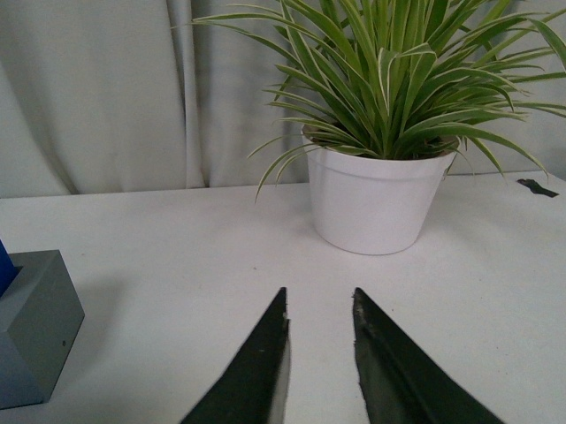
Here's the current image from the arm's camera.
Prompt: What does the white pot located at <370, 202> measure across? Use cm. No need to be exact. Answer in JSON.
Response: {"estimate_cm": 14}

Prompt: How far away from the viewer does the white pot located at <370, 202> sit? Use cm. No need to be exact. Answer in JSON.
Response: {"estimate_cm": 38}

